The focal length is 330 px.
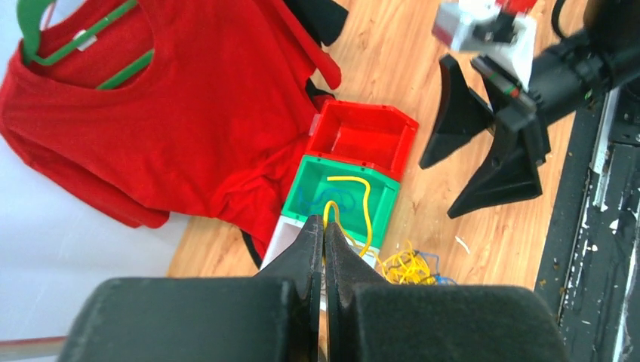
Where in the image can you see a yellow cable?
(370,228)

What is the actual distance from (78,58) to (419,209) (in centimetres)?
55.4

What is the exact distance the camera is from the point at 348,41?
768 mm

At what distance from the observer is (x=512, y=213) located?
52.2cm

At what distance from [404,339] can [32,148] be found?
62.5cm

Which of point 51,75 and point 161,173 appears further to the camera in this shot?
point 161,173

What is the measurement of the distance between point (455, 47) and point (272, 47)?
0.344 metres

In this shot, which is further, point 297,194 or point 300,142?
point 300,142

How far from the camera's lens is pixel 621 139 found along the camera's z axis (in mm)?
492

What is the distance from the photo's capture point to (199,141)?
59.8cm

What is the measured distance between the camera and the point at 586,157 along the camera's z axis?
1.677ft

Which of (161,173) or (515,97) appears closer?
(515,97)

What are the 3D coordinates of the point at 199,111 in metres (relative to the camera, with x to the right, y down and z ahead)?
(-0.215, -0.124, 0.553)

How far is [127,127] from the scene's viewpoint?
0.513 metres

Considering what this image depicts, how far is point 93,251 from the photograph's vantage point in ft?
1.985

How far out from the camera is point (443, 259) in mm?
541

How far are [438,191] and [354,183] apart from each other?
0.159 metres

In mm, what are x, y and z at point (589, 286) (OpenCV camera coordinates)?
(374, 145, 457)
